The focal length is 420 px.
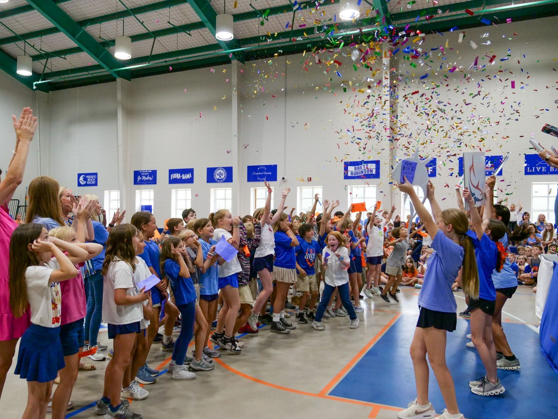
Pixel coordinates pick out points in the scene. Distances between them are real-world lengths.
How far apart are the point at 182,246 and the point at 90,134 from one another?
17.9m

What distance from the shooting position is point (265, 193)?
1667 cm

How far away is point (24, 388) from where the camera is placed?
12.4ft

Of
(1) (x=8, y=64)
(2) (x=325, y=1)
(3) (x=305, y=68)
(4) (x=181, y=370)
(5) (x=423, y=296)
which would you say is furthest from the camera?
(1) (x=8, y=64)

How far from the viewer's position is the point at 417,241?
1115cm

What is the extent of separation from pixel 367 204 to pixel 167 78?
10248 millimetres

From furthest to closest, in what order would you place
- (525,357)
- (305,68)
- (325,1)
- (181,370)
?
(305,68), (325,1), (525,357), (181,370)

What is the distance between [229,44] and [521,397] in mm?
14542

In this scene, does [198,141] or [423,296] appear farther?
[198,141]

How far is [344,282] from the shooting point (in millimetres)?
5910

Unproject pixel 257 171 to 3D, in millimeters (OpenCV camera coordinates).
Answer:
(-864, -1483, 16582)

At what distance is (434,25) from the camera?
13.7 metres

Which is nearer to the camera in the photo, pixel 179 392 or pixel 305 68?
pixel 179 392

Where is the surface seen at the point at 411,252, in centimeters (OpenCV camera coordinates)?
(346, 112, 1113)

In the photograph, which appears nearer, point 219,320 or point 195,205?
point 219,320

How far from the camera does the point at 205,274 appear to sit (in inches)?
173

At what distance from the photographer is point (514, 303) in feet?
26.1

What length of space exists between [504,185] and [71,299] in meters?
13.4

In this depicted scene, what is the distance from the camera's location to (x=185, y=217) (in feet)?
18.2

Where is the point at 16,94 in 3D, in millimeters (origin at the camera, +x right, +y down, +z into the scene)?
(-11865, -5201, 19086)

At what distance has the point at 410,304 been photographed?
7822 millimetres

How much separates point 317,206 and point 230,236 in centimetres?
1168

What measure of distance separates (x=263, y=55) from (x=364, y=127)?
511cm
